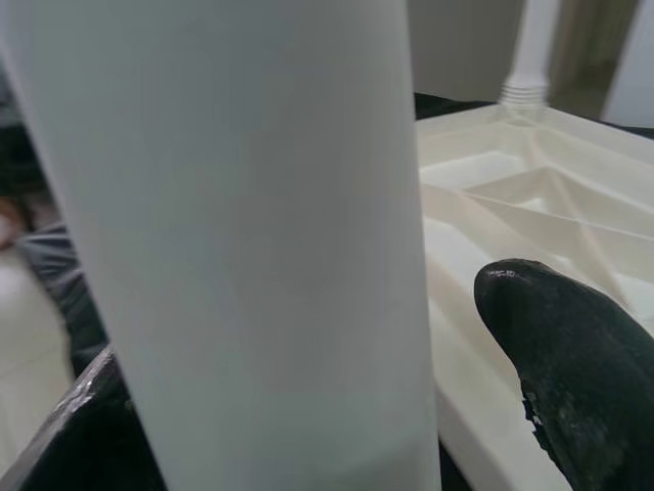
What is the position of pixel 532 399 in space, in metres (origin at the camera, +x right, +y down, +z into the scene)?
(0.036, 0.028, 0.072)

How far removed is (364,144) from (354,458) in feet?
0.152

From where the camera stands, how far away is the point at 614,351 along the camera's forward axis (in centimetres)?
6.1

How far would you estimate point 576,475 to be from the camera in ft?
0.209

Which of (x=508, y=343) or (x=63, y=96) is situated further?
(x=508, y=343)

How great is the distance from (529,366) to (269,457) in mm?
48

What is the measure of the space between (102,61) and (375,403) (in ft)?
0.186

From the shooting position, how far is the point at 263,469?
2.41 inches

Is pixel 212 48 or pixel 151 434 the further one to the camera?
pixel 151 434

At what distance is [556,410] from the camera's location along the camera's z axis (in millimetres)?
67

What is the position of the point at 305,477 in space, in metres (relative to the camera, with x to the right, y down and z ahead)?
(-0.003, 0.036, 0.061)

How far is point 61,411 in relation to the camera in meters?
0.062

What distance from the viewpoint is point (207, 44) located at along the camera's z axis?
0.044 meters

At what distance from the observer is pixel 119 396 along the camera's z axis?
0.207 ft

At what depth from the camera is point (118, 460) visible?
0.064m

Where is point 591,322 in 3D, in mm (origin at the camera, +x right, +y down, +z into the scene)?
(42, 13, 66)

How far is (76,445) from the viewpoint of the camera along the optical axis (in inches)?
2.35

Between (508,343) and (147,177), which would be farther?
(508,343)

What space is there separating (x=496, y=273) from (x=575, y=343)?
2.4 centimetres

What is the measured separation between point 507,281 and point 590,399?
1.06 inches
